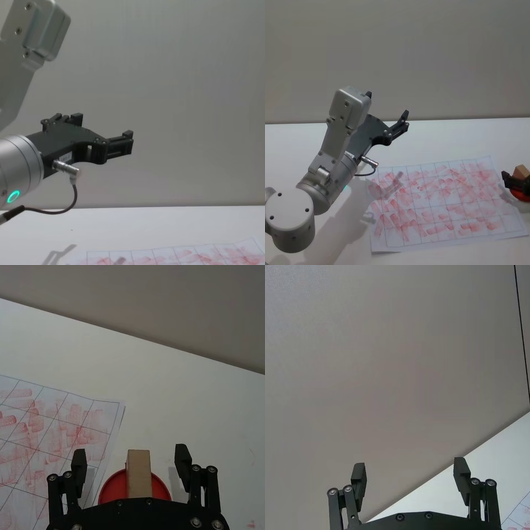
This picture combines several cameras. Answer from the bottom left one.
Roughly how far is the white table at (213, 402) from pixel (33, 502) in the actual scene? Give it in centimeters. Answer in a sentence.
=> The segment joining the white table at (213, 402) and pixel (33, 502) has a length of 22.4 centimeters.
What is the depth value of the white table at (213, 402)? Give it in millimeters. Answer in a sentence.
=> The estimated depth of the white table at (213, 402) from the camera is 274 millimeters.
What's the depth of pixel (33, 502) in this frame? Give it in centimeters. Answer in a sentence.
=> Relative to the camera, pixel (33, 502) sits at a depth of 18.3 centimeters.
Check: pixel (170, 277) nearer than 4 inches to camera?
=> No
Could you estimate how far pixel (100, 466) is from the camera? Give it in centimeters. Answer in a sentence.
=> Pixel (100, 466) has a depth from the camera of 21.1 centimeters.
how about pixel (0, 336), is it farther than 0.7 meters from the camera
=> No
